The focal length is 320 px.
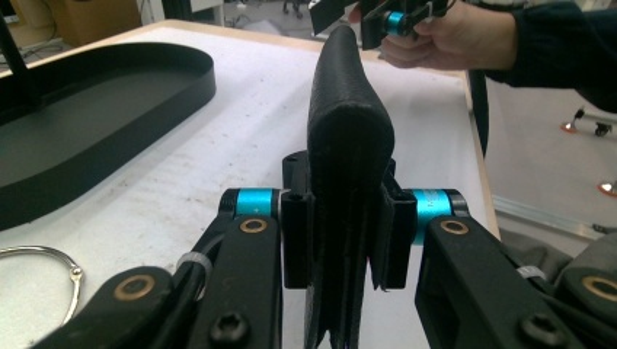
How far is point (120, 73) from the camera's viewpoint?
38.0 cm

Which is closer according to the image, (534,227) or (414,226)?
(414,226)

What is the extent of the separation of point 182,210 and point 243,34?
455mm

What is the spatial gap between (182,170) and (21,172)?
11.7cm

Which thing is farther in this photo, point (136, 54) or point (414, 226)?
point (136, 54)

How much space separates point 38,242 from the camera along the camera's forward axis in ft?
0.618

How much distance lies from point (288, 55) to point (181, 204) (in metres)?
0.321

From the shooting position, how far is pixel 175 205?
218 mm

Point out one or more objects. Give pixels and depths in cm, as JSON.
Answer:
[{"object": "case", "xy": [349, 95], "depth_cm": 7.6}]

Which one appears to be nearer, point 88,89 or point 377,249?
point 377,249

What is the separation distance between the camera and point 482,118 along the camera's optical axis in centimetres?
38.5

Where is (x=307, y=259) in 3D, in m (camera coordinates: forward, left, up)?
(0.086, 0.000, -0.023)

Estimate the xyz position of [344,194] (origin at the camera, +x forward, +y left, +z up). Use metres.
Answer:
(0.081, -0.009, -0.005)

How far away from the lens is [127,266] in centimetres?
17.9

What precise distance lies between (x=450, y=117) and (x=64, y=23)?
8.691ft

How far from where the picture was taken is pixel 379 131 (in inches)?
2.94

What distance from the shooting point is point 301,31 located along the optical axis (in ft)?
8.967

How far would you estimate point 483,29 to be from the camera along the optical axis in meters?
0.304
